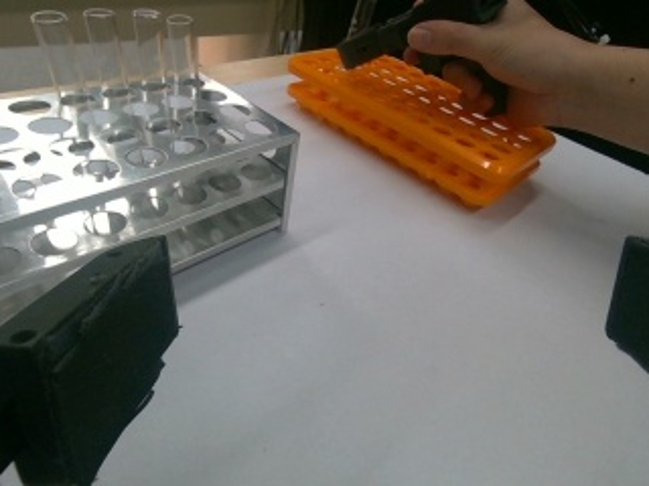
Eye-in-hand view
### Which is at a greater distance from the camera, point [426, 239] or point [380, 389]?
point [426, 239]

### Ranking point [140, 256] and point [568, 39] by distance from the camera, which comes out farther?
point [568, 39]

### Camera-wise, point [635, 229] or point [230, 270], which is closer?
point [230, 270]

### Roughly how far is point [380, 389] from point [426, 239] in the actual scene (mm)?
137

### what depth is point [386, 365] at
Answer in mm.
232

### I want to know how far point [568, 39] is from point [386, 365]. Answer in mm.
275

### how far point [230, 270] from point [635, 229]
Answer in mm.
356

